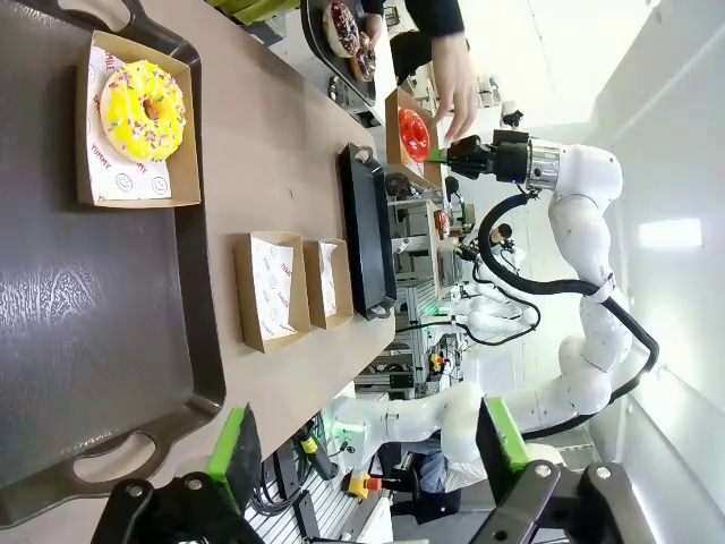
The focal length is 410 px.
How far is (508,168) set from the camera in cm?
62.2

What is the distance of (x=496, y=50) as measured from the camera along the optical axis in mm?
4113

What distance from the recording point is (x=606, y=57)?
3419 mm

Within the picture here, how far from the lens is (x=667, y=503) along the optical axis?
218.9 cm

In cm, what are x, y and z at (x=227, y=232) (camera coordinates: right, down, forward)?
(-15.9, -5.3, 46.6)

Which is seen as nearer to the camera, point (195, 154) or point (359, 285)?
point (195, 154)

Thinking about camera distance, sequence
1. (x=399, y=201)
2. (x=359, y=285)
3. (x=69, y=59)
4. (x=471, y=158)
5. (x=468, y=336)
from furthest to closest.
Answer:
(x=399, y=201), (x=468, y=336), (x=359, y=285), (x=471, y=158), (x=69, y=59)

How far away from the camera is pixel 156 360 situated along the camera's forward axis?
33.5 centimetres

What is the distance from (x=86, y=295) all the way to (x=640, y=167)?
3805 mm

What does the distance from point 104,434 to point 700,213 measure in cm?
308.3

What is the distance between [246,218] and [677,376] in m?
3.241

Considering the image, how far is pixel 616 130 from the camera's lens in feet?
10.510

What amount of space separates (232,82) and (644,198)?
3.558 metres

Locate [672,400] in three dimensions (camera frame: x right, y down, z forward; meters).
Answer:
(2.399, 0.949, 2.416)

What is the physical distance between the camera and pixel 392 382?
8.559ft

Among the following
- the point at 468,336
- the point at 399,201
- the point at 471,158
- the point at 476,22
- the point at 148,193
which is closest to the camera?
the point at 148,193

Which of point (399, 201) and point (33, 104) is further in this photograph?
point (399, 201)

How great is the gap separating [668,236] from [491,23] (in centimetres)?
320.1

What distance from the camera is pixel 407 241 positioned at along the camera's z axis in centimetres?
294.9

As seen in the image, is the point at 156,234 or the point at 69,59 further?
the point at 156,234

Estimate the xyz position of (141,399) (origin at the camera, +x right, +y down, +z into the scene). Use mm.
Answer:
(-191, 105, 309)

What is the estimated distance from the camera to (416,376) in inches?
97.89

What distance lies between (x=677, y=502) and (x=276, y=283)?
332.3 centimetres
